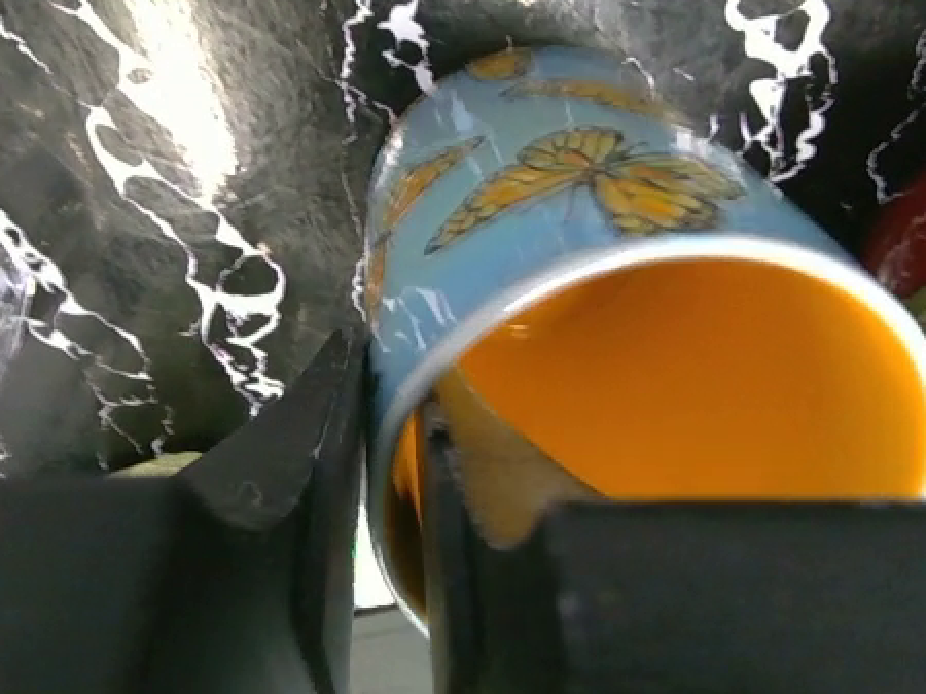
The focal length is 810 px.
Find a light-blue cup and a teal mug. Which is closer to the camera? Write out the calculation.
Light-blue cup: at (544, 174), depth ≈ 12.4 cm
Teal mug: at (585, 266), depth ≈ 9.9 cm
Comparison: 9.9 < 12.4
Closer: teal mug
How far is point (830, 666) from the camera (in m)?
0.030
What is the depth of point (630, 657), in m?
0.031
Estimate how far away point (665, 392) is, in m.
0.171
